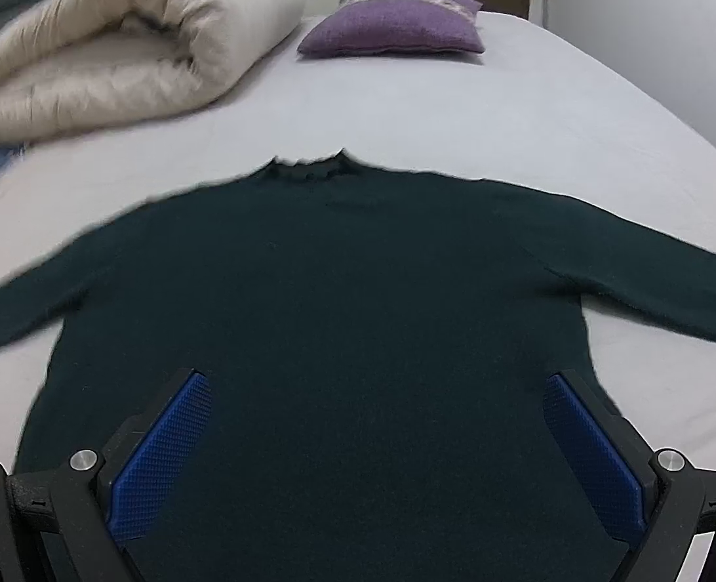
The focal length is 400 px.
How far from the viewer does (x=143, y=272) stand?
1.119 ft

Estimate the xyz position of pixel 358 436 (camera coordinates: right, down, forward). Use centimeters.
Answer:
(0.0, 8.5, 22.7)

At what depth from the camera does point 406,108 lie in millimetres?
568

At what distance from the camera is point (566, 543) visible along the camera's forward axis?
0.168 meters

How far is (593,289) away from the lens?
0.942 ft

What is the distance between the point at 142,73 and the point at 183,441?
72.5 centimetres

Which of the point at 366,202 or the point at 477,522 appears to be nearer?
the point at 477,522

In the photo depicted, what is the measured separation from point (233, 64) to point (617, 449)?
26.18 inches

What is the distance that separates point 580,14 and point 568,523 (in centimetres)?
233.0

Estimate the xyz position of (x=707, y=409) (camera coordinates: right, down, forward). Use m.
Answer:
(0.261, 0.097, 0.211)

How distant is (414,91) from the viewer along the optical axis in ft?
2.019

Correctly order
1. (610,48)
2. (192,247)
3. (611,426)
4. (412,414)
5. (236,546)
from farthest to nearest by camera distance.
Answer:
(610,48)
(192,247)
(412,414)
(236,546)
(611,426)

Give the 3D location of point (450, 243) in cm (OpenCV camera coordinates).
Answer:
(7.9, -4.1, 33.9)

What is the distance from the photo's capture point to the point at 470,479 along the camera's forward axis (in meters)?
0.203

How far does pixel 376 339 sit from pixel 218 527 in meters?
0.160

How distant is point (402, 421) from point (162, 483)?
167 millimetres

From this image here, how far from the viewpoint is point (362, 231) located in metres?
0.359

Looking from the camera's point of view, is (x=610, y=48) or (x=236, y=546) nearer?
(x=236, y=546)

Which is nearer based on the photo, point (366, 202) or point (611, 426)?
point (611, 426)

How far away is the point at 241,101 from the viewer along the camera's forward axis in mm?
654

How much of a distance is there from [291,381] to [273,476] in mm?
66

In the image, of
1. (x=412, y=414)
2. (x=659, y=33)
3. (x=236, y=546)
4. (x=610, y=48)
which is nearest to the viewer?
(x=236, y=546)

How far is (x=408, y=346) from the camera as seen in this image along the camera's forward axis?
0.269 metres
